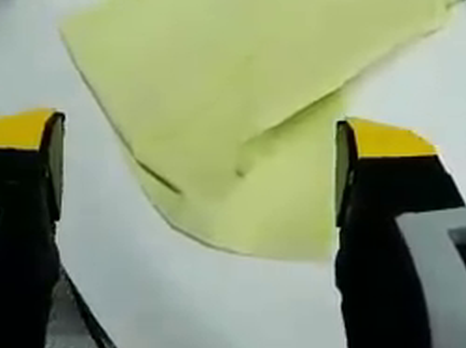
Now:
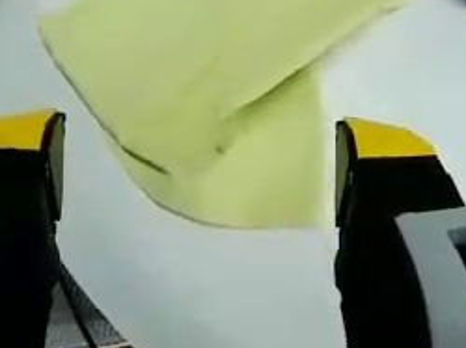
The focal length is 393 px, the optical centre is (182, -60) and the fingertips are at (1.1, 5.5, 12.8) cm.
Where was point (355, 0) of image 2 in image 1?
[391, 20]
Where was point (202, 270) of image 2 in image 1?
[209, 294]
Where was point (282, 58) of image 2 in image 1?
[313, 77]
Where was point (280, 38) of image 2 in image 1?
[311, 55]
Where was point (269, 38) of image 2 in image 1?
[300, 55]
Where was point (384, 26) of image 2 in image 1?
[421, 50]
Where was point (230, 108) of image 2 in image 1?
[254, 129]
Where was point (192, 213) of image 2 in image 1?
[204, 236]
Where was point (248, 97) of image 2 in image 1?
[275, 119]
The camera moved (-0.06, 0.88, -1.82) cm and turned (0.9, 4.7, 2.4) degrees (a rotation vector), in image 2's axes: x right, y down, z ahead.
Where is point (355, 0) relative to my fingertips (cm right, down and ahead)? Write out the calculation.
Same point in image 1: (391, 20)
Lens distortion: too large to triangulate
Depth ≈ 26.8 cm
Right of the camera ≈ 12.7 cm
Down from the camera ≈ 4.4 cm
Offset = (right, down, depth) - fingertips = (12.7, 4.4, 26.8) - (1.1, 5.5, 12.8) = (11.6, -1.1, 14.0) cm
Between the fingers? no
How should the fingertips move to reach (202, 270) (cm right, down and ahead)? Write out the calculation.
Same point in image 1: (209, 294)
Lens distortion: too large to triangulate
Depth ≈ 16.6 cm
Right of the camera ≈ 1.1 cm
Down from the camera ≈ 19.0 cm
Offset = (right, down, depth) - fingertips = (1.1, 19.0, 16.6) - (1.1, 5.5, 12.8) = (0.0, 13.5, 3.8) cm
Between the fingers? no
